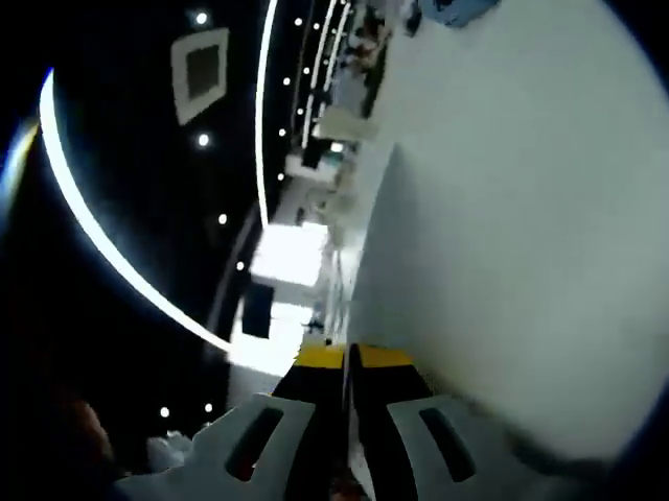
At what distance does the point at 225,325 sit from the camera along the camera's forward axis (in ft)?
13.49

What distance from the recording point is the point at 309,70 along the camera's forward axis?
15.096 feet

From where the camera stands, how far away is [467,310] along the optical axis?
0.08m

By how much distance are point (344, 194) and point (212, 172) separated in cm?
342.9

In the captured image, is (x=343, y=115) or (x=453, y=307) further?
(x=343, y=115)

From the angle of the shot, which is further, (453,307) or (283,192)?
(283,192)

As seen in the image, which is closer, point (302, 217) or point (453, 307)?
point (453, 307)

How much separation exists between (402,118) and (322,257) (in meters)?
5.03

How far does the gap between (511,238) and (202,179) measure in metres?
3.71

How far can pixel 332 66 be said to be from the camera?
4.39 m

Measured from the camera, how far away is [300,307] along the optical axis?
4.61 meters

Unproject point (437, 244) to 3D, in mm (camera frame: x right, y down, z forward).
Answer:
(50, 1, 118)

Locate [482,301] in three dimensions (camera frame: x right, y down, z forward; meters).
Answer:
(0.051, 0.022, 0.072)

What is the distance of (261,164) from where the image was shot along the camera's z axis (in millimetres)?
4372

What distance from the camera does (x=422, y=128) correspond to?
17.0 centimetres

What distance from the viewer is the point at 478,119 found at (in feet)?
0.29

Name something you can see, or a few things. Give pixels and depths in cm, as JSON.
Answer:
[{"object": "paper", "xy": [502, 231], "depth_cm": 6.8}]

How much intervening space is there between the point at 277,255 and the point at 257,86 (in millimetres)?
3811
